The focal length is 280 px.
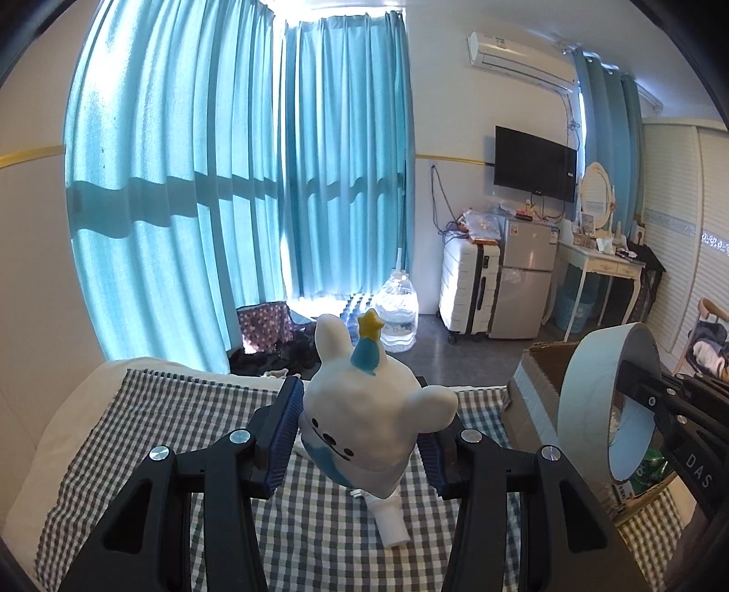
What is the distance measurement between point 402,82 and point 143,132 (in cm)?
162.9

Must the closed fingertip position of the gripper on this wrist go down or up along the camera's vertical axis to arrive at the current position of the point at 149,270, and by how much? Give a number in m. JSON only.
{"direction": "up", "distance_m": 0.172}

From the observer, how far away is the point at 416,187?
1705 millimetres

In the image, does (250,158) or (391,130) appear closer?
(250,158)

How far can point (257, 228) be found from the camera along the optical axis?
1571 millimetres

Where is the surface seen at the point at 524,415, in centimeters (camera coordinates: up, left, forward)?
(-13.7, -23.0, 30.9)

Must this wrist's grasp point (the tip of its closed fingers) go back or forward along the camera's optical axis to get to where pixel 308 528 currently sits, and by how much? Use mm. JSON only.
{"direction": "forward", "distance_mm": 136}

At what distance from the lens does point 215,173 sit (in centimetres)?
103.3

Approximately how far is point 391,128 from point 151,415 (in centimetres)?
196.4

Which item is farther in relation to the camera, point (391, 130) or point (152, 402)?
point (391, 130)

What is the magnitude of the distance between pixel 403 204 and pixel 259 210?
0.95 meters

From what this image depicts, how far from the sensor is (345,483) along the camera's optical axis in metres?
0.10

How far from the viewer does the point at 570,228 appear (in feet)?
4.78

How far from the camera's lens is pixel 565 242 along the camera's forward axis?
5.007ft

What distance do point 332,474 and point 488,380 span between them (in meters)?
1.49

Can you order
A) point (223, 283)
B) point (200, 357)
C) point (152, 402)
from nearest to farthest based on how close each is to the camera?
point (152, 402) → point (200, 357) → point (223, 283)

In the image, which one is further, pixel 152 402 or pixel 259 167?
pixel 259 167

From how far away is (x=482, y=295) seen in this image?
1.55 metres

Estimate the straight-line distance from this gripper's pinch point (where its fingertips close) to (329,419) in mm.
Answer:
48

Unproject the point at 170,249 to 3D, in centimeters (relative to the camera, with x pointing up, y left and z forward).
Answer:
(22.1, 63.6, 81.3)

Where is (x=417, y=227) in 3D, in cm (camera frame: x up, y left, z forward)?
(58.3, -43.6, 182.0)

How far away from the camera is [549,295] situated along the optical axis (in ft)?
5.89

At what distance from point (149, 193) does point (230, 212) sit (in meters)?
0.63

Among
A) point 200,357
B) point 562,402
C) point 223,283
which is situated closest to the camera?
point 562,402

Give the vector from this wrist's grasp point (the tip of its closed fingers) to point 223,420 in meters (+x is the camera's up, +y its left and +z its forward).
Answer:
(-0.146, 0.219, 0.283)

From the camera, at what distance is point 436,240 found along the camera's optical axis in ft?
6.04

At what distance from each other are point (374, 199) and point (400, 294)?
75.3 cm
